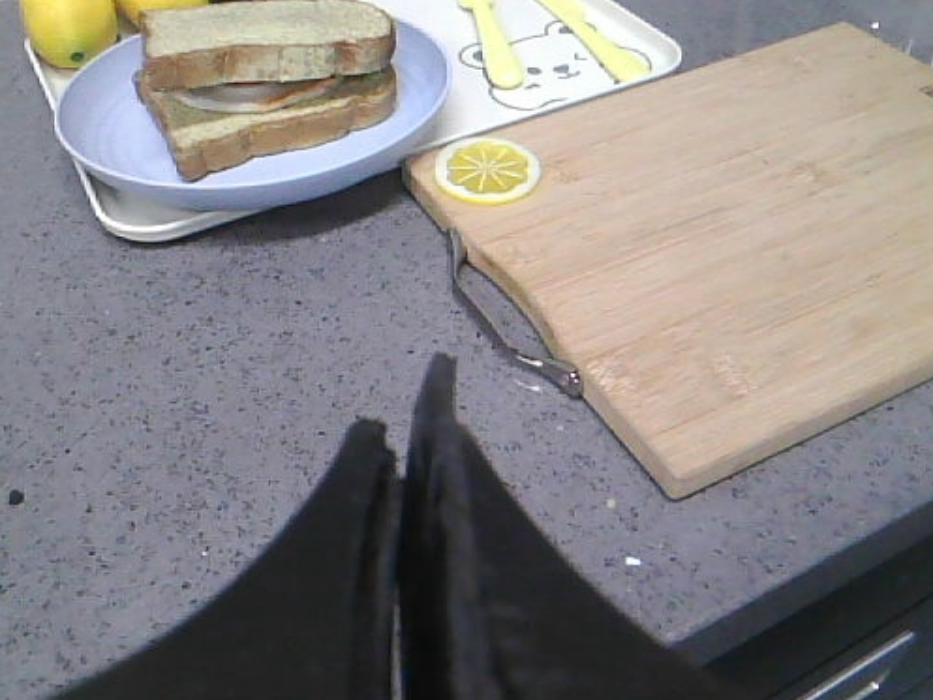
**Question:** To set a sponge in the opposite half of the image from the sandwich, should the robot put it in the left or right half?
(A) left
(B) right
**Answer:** B

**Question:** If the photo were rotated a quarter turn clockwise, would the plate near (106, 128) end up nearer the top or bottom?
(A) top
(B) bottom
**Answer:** A

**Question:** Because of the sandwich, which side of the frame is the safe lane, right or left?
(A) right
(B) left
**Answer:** A

